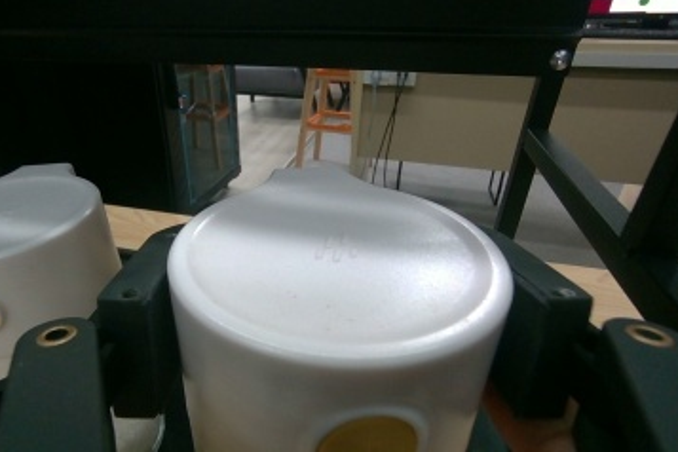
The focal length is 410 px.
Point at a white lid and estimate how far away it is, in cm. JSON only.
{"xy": [329, 268], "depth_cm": 6.1}
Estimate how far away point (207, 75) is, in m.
1.963
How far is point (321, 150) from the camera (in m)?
2.515
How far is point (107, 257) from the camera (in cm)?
13.7
